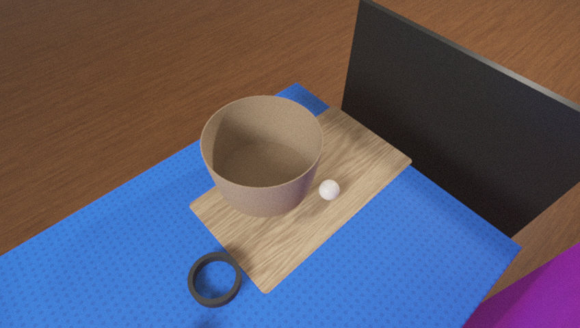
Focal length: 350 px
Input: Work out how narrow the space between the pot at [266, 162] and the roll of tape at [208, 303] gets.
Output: 9.2 centimeters
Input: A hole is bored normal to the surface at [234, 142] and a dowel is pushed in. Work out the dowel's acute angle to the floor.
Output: 9°
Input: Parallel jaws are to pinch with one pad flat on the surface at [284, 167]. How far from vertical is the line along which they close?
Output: 0°
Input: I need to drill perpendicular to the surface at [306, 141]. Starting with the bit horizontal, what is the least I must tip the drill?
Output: 7°
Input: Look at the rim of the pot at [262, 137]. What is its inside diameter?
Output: 23.2 centimeters
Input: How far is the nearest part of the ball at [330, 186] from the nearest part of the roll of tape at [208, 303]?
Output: 21.7 centimeters
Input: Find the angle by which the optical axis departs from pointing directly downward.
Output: 37°
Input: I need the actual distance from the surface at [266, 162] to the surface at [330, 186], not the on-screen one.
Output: 16.8 centimeters
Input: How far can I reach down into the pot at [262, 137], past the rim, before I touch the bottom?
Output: 13.1 centimeters
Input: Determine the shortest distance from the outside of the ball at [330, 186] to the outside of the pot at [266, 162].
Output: 1.7 centimeters
